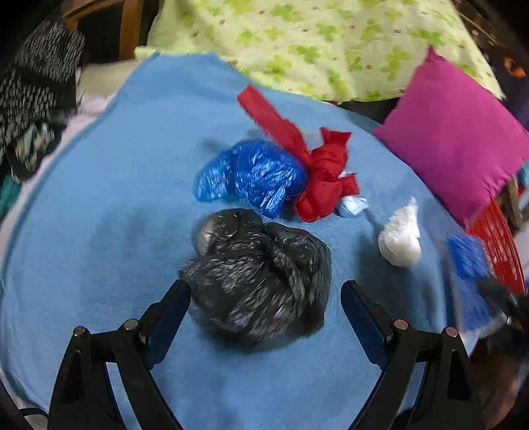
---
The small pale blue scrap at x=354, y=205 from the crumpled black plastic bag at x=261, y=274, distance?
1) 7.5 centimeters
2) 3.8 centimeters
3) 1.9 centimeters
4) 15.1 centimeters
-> 4) 15.1 centimeters
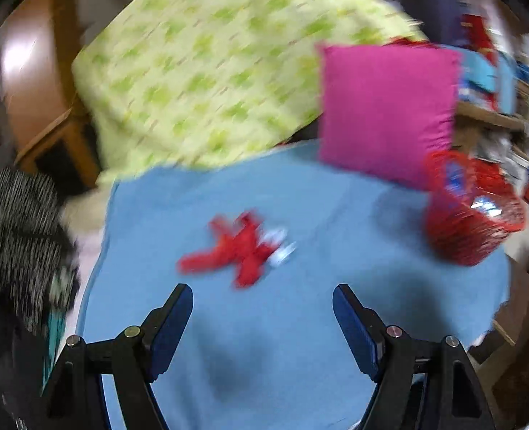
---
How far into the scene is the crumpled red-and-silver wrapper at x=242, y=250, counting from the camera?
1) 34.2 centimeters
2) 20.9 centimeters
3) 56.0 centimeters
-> 1) 34.2 centimeters
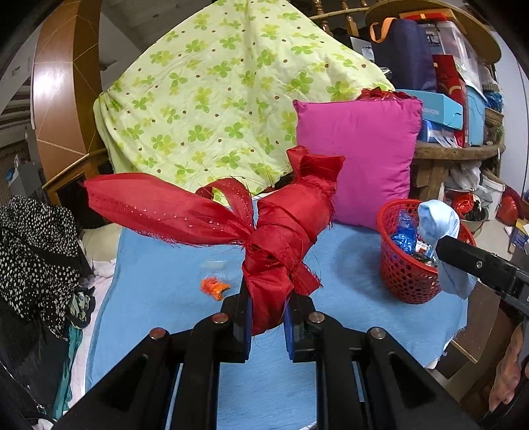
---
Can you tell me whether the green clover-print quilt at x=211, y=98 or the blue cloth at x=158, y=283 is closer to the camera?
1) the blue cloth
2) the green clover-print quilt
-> 1) the blue cloth
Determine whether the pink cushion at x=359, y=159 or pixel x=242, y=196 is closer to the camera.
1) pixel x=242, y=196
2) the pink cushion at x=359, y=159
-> 1) pixel x=242, y=196
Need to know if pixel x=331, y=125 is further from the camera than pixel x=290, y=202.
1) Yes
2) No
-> 1) Yes
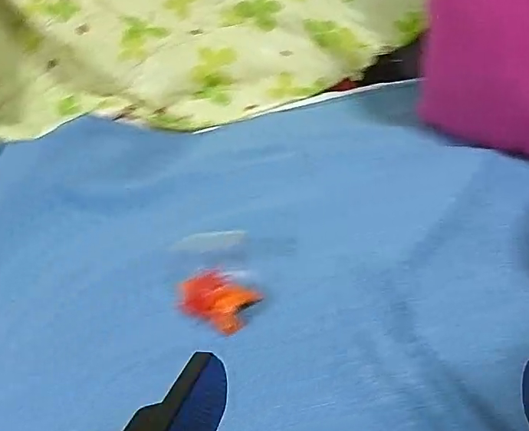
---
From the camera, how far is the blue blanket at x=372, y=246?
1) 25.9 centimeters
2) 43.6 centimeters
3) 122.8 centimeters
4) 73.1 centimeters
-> 2) 43.6 centimeters
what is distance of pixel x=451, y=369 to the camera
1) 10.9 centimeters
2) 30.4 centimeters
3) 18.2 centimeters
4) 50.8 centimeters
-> 2) 30.4 centimeters
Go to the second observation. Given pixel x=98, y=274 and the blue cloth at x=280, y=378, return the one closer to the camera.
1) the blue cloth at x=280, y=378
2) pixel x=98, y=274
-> 1) the blue cloth at x=280, y=378
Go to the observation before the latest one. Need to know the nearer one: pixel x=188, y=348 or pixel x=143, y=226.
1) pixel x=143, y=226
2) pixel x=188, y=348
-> 2) pixel x=188, y=348
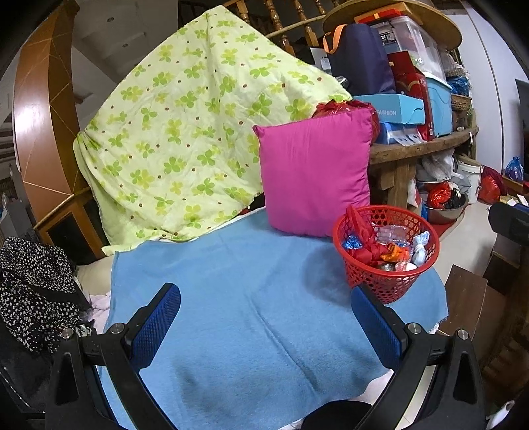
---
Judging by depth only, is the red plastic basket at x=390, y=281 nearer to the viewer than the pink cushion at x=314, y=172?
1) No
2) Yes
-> 2) Yes
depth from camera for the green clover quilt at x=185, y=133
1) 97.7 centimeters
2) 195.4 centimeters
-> 1) 97.7 centimeters
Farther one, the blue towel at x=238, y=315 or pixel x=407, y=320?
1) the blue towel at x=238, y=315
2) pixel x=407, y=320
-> 1) the blue towel at x=238, y=315
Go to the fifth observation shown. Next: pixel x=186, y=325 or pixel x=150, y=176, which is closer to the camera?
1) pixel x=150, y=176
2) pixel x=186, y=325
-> 2) pixel x=186, y=325
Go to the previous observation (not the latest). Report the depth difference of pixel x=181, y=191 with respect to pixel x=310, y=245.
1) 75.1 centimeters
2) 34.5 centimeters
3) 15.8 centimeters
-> 3) 15.8 centimeters
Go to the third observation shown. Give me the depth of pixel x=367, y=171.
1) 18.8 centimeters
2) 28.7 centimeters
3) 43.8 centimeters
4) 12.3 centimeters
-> 3) 43.8 centimeters
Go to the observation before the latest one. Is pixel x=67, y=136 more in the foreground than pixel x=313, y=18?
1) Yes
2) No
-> 1) Yes
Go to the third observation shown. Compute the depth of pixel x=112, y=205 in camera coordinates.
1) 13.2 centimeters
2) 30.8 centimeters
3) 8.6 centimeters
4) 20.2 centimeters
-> 3) 8.6 centimeters
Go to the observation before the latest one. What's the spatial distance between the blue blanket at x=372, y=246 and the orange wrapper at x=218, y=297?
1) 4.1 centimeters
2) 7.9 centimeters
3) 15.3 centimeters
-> 3) 15.3 centimeters
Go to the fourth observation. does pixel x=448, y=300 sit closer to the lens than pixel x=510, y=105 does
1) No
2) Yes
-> 2) Yes
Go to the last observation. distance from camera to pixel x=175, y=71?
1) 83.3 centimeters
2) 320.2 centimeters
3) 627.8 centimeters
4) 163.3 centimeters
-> 1) 83.3 centimeters
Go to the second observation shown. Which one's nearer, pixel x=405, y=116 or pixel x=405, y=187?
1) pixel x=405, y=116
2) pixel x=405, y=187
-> 1) pixel x=405, y=116
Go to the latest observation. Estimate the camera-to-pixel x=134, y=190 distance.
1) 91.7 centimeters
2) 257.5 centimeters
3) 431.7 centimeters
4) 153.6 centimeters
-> 1) 91.7 centimeters
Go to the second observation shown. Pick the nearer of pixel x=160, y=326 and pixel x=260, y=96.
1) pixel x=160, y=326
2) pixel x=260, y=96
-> 1) pixel x=160, y=326
